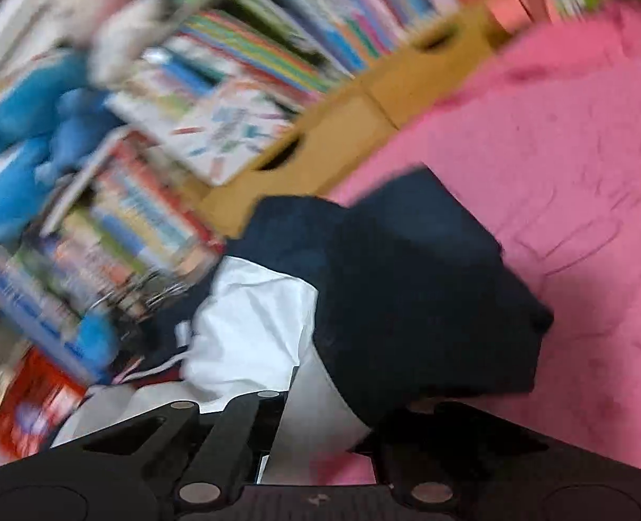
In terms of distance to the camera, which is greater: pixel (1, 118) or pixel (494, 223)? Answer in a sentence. Pixel (1, 118) is more distant.
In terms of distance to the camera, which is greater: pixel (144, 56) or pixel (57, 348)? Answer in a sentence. Pixel (57, 348) is more distant.
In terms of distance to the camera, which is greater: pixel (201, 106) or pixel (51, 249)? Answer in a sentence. Pixel (51, 249) is more distant.
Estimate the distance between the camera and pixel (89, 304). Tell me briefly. About 0.522m.
